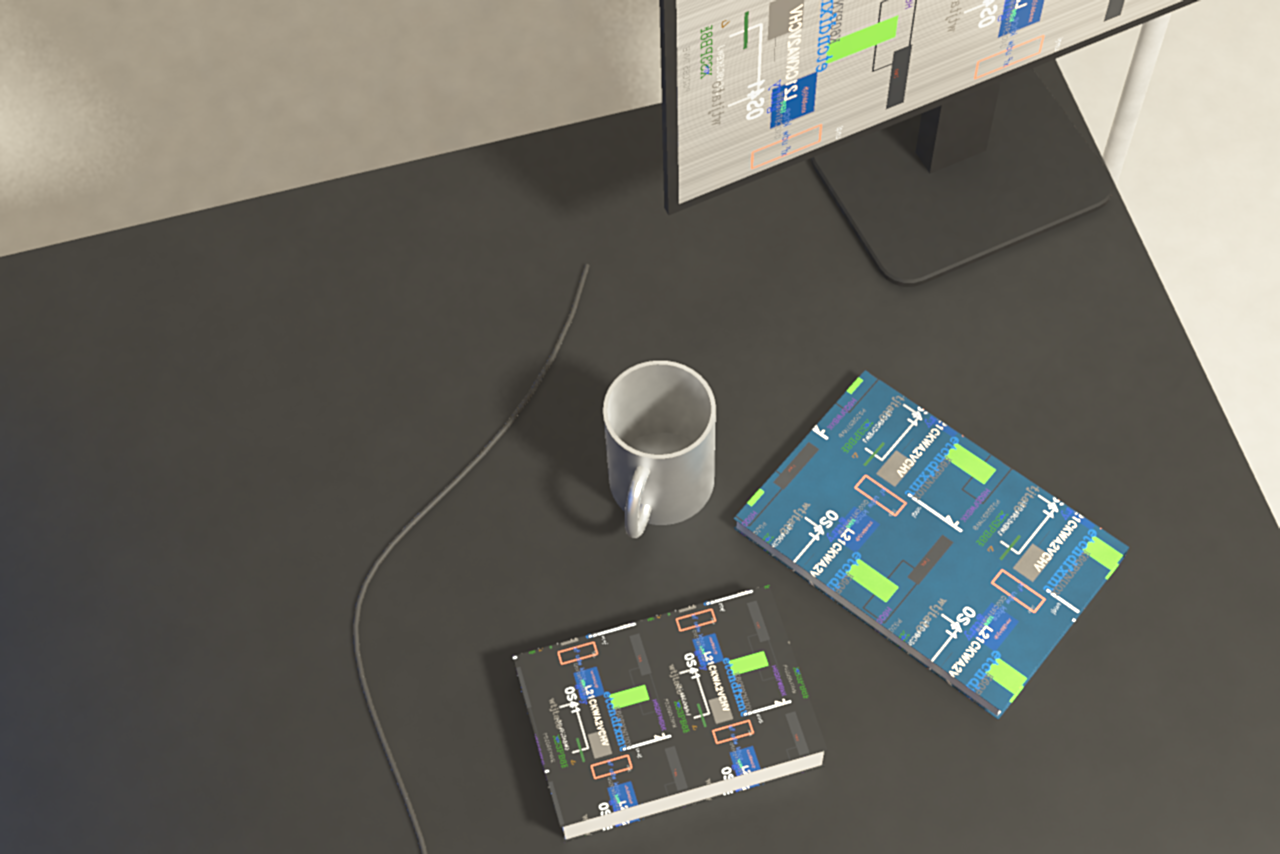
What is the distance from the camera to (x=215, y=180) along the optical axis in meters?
2.61

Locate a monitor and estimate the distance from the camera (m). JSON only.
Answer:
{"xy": [875, 76], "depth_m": 1.497}

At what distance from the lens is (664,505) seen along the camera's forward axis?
4.936ft

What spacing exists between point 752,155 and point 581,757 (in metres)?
0.47

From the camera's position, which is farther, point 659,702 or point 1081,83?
point 1081,83

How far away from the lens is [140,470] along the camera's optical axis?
5.148ft

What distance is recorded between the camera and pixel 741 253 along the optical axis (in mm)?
1654

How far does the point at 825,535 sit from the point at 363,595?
356 mm

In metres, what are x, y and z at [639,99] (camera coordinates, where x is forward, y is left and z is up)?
(2.660, 0.001, 0.442)

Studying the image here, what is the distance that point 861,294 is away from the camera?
5.352 feet

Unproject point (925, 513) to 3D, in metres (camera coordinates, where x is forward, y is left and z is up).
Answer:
(1.514, -0.219, -0.066)

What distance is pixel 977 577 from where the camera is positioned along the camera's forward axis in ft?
4.88

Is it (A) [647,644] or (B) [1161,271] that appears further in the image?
(B) [1161,271]

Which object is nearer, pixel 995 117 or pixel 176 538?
pixel 176 538

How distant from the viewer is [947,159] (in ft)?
5.48

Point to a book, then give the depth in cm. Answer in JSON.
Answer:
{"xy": [931, 542], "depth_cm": 150.2}

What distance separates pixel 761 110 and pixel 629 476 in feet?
0.95

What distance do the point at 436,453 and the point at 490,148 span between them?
301mm

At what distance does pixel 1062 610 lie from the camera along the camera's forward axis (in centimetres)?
147.3
